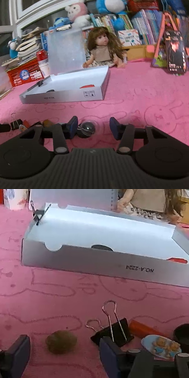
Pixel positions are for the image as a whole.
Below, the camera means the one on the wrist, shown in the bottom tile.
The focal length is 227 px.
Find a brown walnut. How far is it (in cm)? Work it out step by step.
Position in the image: (61, 342)
Edges: (46, 347), (76, 337)
Size in the image = √((76 − 46)² + (347 − 337)²) = 32 px
Actual size ≈ 2.5 cm
Depth = focal length × actual size ÷ size in the image = 227 × 2.5 ÷ 32 = 17.7 cm
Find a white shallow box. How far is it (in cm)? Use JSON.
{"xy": [128, 270], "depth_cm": 27.6}
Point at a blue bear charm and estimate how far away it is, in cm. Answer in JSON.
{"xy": [161, 347], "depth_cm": 17.3}
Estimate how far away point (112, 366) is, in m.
0.102
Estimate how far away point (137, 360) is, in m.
0.089
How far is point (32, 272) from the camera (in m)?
0.269
